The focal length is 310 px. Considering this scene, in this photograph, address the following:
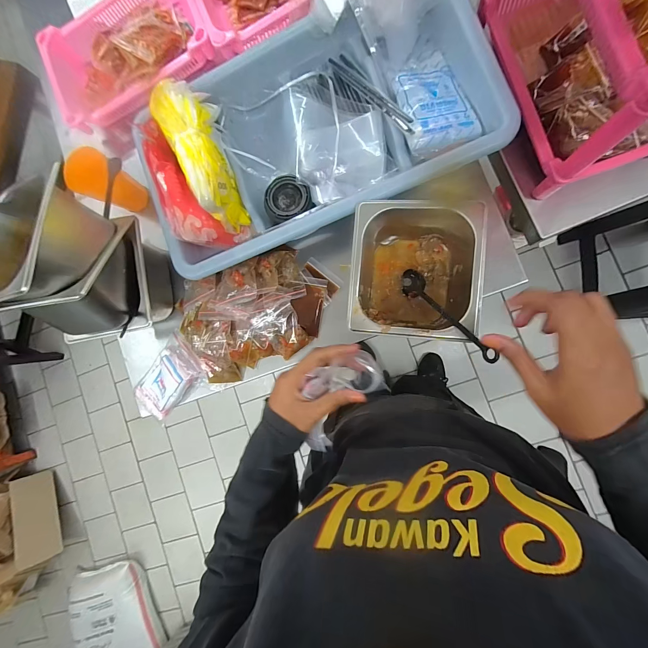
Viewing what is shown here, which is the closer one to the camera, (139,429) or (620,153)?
(620,153)

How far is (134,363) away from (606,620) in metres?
0.686

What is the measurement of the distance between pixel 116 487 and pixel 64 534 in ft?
1.109

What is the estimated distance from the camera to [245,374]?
1.782ft

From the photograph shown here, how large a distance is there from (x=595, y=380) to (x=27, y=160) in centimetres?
179.0

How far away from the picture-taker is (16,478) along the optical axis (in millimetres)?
1364

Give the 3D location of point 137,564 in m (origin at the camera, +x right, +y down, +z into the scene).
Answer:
(-0.832, 1.075, 1.379)

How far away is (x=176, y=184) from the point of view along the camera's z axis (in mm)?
459

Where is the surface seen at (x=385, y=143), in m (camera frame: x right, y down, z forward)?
(0.088, -0.258, 0.443)

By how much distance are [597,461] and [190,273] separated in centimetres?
50.2

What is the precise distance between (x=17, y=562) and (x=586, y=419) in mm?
2049

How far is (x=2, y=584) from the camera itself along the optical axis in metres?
1.268

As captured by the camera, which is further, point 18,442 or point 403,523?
point 18,442

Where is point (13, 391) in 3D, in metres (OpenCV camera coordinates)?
(-1.525, 0.330, 1.517)

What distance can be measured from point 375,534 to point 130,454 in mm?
1680

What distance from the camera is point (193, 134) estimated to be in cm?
39.5

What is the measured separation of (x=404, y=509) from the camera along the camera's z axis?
222 mm

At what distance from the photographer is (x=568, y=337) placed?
232 millimetres

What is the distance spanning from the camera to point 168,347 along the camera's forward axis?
21.09 inches

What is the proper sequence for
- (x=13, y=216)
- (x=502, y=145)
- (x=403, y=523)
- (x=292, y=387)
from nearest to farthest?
(x=403, y=523), (x=292, y=387), (x=502, y=145), (x=13, y=216)

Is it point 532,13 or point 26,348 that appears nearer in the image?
point 532,13

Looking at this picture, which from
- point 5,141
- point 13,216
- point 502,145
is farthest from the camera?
point 5,141

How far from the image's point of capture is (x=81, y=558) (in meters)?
1.492
